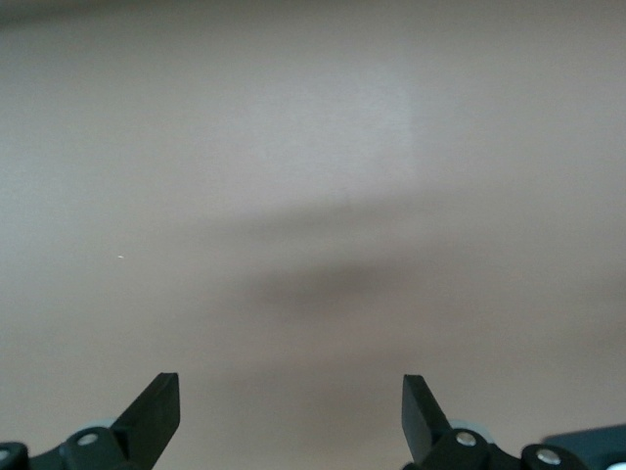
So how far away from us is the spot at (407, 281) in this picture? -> about 46.3 centimetres
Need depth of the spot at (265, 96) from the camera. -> about 42.8 centimetres
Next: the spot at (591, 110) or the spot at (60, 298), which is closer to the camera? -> the spot at (591, 110)
